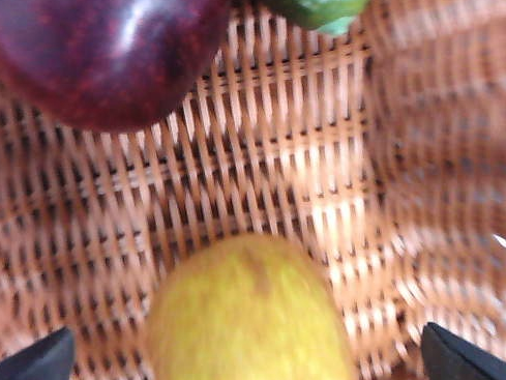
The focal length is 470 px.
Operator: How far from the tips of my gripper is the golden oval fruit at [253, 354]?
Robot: Close to 0.5 centimeters.
